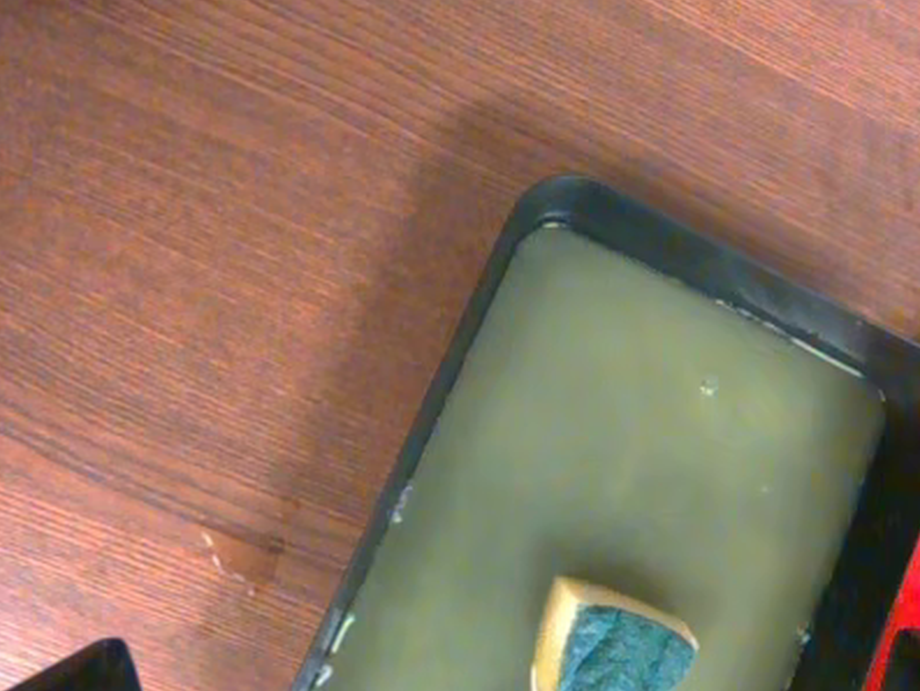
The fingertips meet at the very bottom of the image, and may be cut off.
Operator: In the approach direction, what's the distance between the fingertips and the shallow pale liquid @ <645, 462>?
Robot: About 19.5 cm along the axis.
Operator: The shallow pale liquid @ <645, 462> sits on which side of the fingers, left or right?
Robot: I'd say right.
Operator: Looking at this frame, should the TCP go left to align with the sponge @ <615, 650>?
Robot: no
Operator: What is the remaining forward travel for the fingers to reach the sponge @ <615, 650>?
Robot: The sponge @ <615, 650>: 13.4 cm.
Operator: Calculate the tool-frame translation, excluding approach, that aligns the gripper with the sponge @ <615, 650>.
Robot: Move 3.5 cm right and 12.4 cm down.
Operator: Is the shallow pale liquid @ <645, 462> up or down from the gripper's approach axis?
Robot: The gripper should go down.
